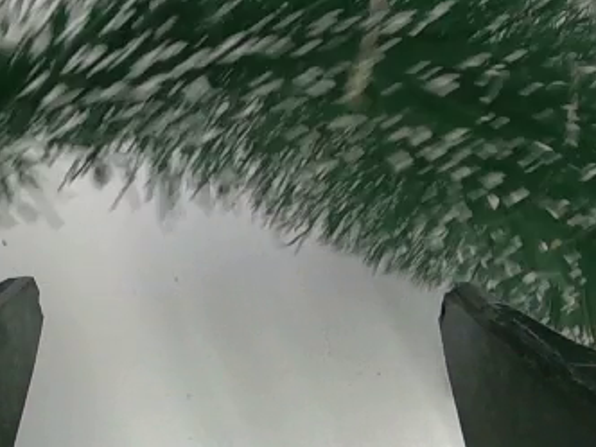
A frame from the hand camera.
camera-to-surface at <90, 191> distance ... 16 in
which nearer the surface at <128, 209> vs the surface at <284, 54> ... the surface at <284, 54>
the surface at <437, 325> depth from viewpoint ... 17 in
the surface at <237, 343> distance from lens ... 16 in
